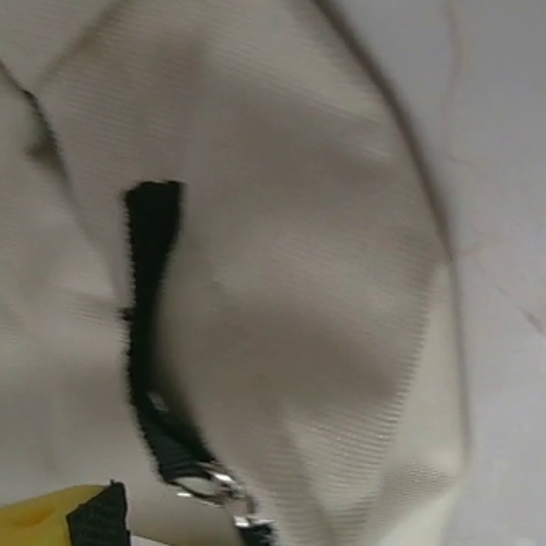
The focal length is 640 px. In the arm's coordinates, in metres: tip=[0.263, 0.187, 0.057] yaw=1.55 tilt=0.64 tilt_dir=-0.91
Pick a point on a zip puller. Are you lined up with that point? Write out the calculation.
Zip puller: at (211, 484)
Where the gripper would land if it went straight down: (406, 423)
Gap right in the image ≈ -0.022 m
Gap up in the image ≈ -0.003 m
Image right, in the arm's axes = (cos(yaw), sin(yaw)) = (cos(1.55), sin(1.55)) = (0.021, 1.000)
Image up, in the arm's axes = (-sin(yaw), cos(yaw)) = (-1.000, 0.021)
Move = gap right × image right + gap up × image up = -0.022 × (0.021, 1.000) + (-0.003) × (-1.000, 0.021) = (0.003, -0.022) m
Target = tip + move = (0.263, 0.187) + (0.003, -0.022) = (0.266, 0.165) m
Distance to move = √(0.003² + (-0.022)²) = 0.022 m
Lined up (within 0.02 m)? 0.022 ≥ 0.02, so no
